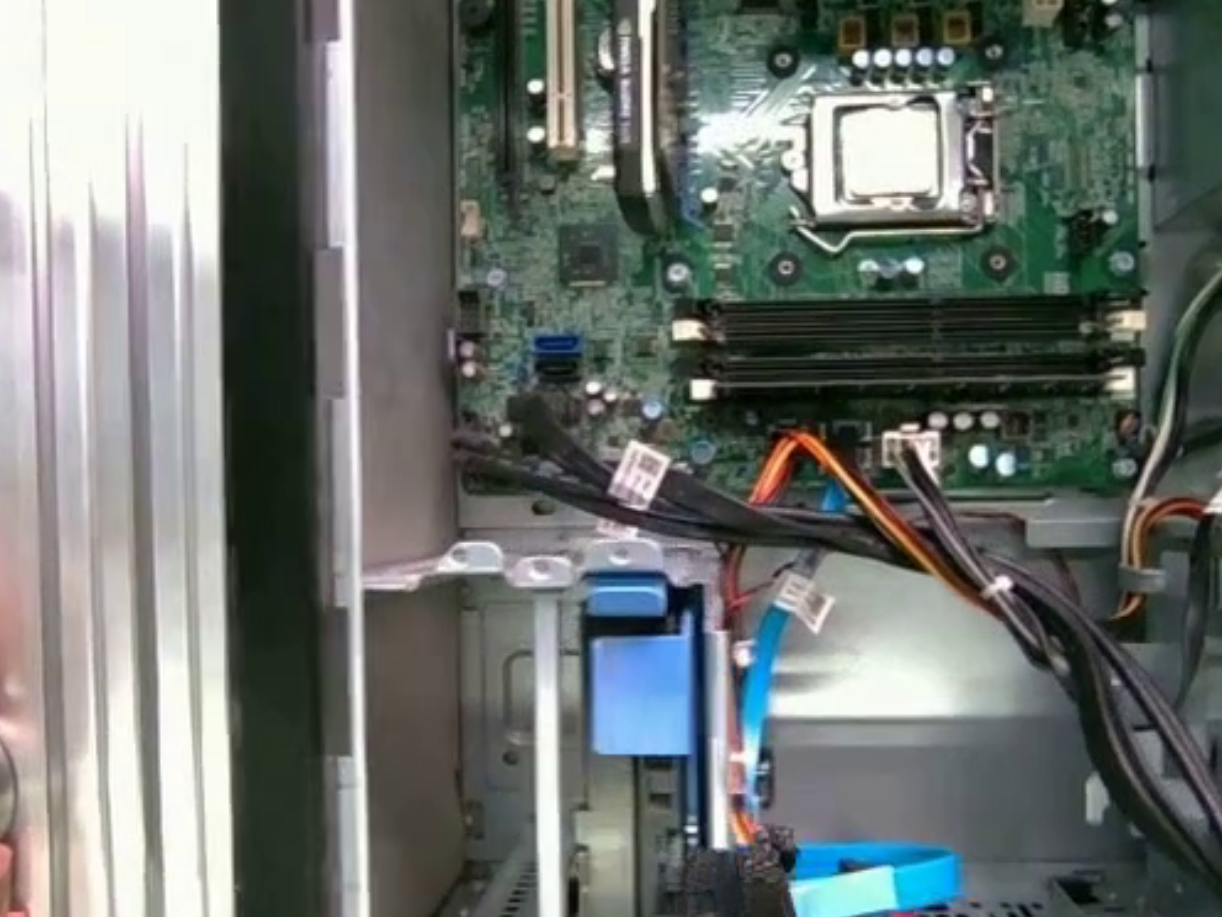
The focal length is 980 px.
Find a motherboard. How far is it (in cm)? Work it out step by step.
Pixel: (801, 171)
Edge pixels: (459, 199), (1137, 199)
Size in pixels = 1137 - 459 = 678 px
True size: about 24.2 cm
Depth = focal length * true size / size in pixels = 980 * 24.2 / 678 = 35.0 cm
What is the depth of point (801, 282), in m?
0.348
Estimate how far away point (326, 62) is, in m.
0.205
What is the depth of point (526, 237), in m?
0.354
